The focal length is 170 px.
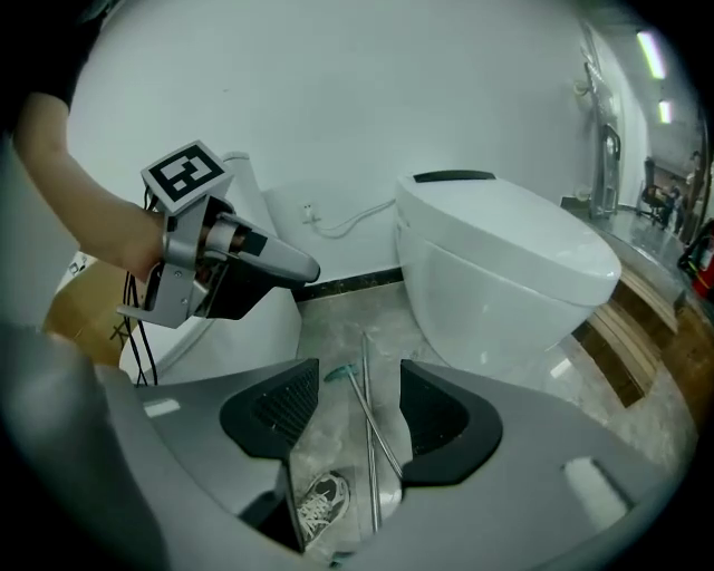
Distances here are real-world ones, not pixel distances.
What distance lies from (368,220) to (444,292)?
46.7 cm

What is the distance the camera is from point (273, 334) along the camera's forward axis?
1.585 feet

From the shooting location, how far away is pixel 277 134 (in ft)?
1.491

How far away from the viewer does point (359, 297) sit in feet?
2.750

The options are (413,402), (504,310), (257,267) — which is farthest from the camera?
(504,310)

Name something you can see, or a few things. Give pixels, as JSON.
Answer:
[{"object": "shoe", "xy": [318, 496]}]

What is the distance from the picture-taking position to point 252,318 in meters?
0.393

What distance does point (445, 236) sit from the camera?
0.274 metres

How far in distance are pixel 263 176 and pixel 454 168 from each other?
2.541 ft

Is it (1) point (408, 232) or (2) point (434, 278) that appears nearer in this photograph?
(2) point (434, 278)

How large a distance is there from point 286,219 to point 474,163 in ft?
2.803

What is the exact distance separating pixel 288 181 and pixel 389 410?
844mm

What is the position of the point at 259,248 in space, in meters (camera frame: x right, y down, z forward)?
(-0.083, -0.027, 0.126)

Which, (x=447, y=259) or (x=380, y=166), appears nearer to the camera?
(x=447, y=259)

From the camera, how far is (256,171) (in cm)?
51.5

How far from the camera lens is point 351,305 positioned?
80.1 centimetres

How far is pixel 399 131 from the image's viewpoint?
1.617 ft

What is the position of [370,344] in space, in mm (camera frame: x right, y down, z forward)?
(44, 238, 604)
